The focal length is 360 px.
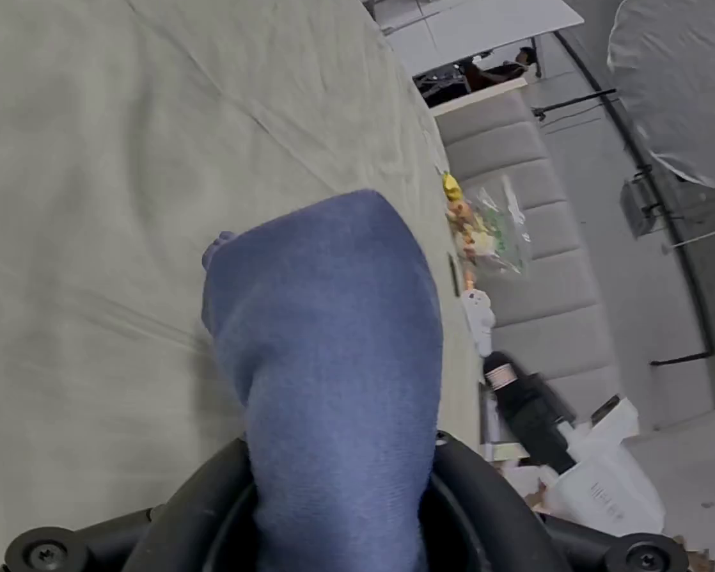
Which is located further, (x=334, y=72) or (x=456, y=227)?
(x=456, y=227)

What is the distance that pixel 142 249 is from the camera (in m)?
0.141

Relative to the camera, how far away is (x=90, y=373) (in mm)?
109

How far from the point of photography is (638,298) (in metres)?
4.998

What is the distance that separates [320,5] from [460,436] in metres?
0.715

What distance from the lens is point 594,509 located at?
0.224 metres

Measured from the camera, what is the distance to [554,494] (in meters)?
0.253

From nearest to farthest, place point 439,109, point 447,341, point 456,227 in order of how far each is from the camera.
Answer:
point 447,341
point 456,227
point 439,109

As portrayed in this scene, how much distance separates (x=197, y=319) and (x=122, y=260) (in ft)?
0.153

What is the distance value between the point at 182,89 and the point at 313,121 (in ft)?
0.551

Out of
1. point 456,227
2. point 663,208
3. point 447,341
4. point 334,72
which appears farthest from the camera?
point 663,208

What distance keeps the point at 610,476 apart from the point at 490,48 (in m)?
2.845

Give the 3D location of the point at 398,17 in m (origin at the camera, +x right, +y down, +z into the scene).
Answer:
(0.418, -2.650, 2.948)

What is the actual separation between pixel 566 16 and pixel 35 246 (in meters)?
3.237

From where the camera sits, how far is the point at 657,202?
4.365 meters

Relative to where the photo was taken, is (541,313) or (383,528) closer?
(383,528)

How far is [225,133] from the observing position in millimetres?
205

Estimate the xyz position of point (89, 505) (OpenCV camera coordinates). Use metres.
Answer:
(-0.096, 0.082, 0.093)

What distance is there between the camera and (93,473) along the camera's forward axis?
9.9 centimetres

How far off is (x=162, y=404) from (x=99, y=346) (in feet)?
0.120

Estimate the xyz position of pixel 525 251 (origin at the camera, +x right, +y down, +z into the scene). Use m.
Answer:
(0.389, -0.075, 0.786)

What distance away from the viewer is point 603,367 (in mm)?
780

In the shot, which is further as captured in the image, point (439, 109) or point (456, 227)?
point (439, 109)
